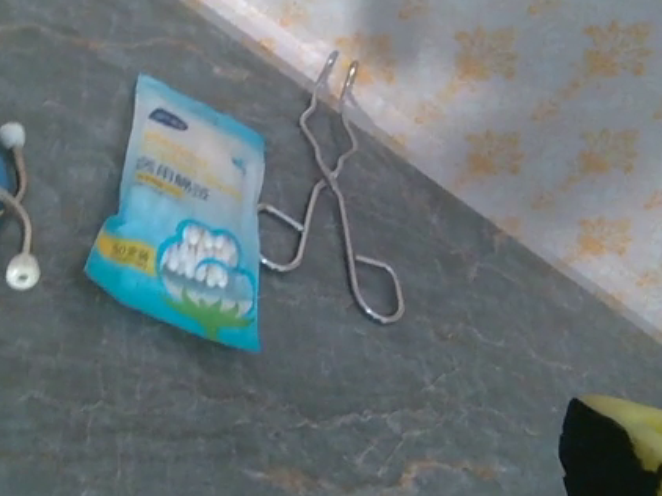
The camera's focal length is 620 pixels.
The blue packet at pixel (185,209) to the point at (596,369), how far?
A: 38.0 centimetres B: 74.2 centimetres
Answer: A
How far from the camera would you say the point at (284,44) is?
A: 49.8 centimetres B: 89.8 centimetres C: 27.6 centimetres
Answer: A
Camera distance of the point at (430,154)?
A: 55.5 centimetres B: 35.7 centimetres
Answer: A
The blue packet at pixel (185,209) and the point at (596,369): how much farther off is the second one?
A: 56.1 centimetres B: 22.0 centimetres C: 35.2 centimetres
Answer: B
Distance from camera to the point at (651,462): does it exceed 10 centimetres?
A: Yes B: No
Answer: B
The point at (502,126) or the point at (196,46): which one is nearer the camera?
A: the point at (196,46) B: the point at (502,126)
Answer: A
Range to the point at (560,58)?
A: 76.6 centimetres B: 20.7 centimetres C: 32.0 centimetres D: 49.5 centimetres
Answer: D
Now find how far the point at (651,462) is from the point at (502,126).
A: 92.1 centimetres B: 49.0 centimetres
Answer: B
